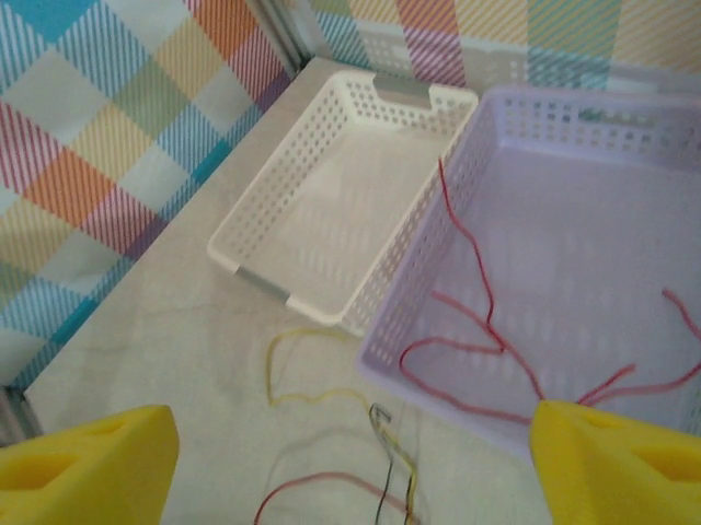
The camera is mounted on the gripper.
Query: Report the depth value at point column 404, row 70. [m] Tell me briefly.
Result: The distance between the lens and point column 404, row 70 is 0.639 m.
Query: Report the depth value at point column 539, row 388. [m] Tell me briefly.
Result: The distance between the lens and point column 539, row 388 is 0.383 m.
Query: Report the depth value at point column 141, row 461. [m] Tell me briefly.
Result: The distance between the lens and point column 141, row 461 is 0.081 m.
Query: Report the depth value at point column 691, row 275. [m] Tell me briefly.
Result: The distance between the lens and point column 691, row 275 is 0.380 m.
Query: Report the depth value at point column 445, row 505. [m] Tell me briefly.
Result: The distance between the lens and point column 445, row 505 is 0.373 m.
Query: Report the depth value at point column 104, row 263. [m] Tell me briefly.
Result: The distance between the lens and point column 104, row 263 is 0.691 m.
